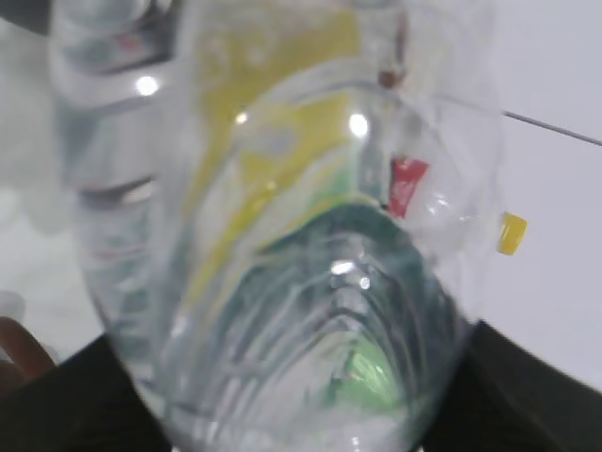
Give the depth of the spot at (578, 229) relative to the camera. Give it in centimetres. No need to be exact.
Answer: 37 cm, roughly.
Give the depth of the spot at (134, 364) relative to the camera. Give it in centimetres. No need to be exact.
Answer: 8 cm, roughly.
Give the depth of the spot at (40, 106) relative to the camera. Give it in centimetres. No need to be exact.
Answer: 26 cm, roughly.
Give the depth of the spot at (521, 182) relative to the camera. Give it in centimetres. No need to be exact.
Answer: 37 cm, roughly.
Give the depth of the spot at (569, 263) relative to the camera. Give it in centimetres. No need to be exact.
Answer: 37 cm, roughly.
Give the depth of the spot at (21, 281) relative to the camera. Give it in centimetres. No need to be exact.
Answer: 28 cm, roughly.
